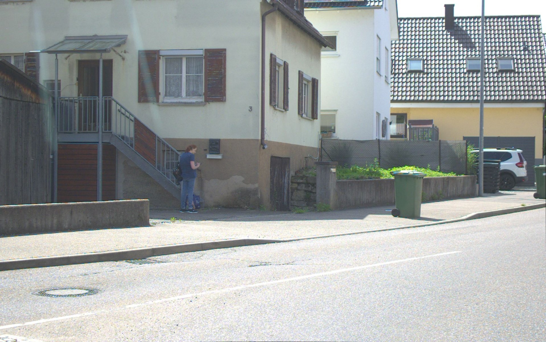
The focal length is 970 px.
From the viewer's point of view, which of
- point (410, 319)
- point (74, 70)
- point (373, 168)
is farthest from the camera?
point (373, 168)

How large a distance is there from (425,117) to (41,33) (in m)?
26.0

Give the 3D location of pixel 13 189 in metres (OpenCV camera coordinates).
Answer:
(-5.57, 0.47, 21.06)

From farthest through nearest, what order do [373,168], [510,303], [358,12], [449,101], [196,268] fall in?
[449,101] → [358,12] → [373,168] → [196,268] → [510,303]

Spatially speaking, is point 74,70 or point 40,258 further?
point 74,70

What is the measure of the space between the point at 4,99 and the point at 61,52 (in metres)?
3.78

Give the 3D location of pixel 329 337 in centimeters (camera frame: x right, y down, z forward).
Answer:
(47, 136, 787)

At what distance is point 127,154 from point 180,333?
57.6ft

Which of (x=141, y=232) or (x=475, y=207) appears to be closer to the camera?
(x=141, y=232)

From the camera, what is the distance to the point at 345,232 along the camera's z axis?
729 inches

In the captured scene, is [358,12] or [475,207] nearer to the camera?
[475,207]

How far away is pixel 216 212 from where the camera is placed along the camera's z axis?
75.9 feet

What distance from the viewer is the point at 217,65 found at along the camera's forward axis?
24.6 metres

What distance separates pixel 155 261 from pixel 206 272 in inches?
79.7

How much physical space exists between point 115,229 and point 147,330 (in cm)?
905

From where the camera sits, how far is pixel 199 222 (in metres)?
19.2

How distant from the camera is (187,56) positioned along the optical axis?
2494 cm

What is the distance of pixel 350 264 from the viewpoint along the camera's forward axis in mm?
12791

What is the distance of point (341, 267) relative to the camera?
41.0 ft

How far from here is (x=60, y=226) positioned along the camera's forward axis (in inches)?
632

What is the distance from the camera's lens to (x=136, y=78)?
25.1 meters

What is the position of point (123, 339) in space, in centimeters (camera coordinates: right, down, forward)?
(-116, 133, 762)

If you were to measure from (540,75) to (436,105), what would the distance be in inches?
212
